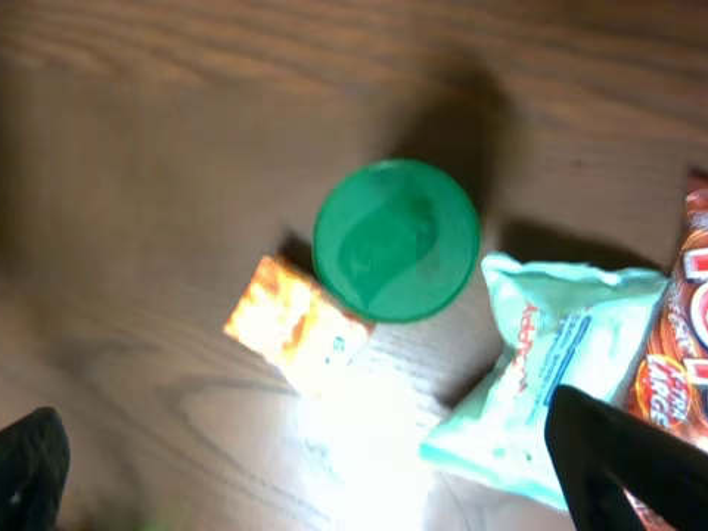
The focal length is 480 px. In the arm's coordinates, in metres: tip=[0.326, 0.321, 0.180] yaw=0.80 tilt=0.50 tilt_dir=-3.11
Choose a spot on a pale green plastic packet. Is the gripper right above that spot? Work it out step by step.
Pale green plastic packet: pixel (574, 309)
Going straight down, the gripper lands at: (390, 327)
Gap right in the image ≈ 0.073 m
Gap up in the image ≈ 0.004 m
Image right, in the arm's axes = (cos(yaw), sin(yaw)) = (cos(0.80), sin(0.80)) = (0.697, 0.717)
Image up, in the arm's axes = (-sin(yaw), cos(yaw)) = (-0.717, 0.697)
Move = gap right × image right + gap up × image up = 0.073 × (0.697, 0.717) + 0.004 × (-0.717, 0.697) = (0.048, 0.055) m
New position = tip + move = (0.326, 0.321) + (0.048, 0.055) = (0.374, 0.376) m
Distance to move = √(0.048² + 0.055²) = 0.073 m
Lined up (within 0.02 m)? 0.073 ≥ 0.02, so no
